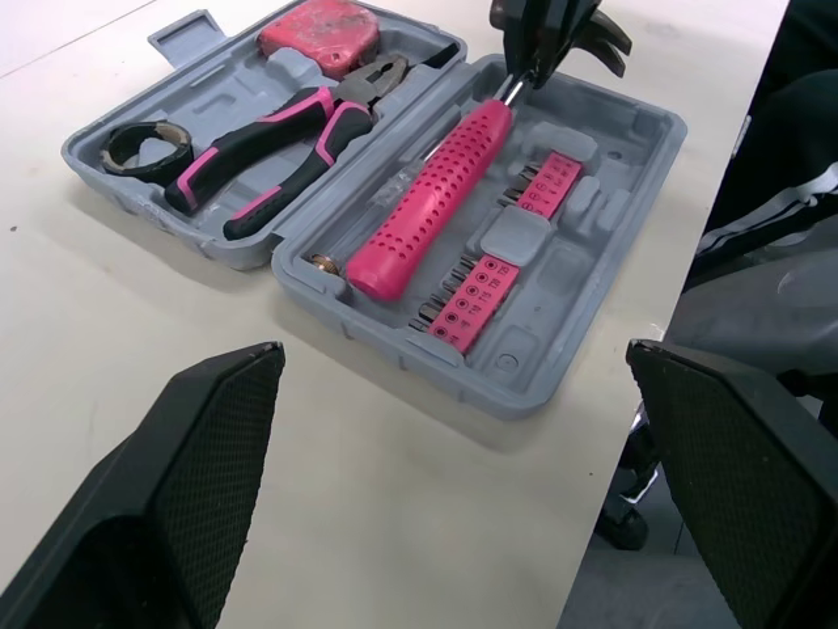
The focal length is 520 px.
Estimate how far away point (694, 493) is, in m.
0.079
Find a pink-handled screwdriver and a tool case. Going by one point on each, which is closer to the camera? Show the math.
Pink-handled screwdriver: pixel (380, 269), depth: about 19.6 cm
Tool case: pixel (623, 140), depth: about 27.5 cm
Depths: 19.6 < 27.5
Closer to the camera: pink-handled screwdriver
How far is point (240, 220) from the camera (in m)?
0.222
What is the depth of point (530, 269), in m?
0.220
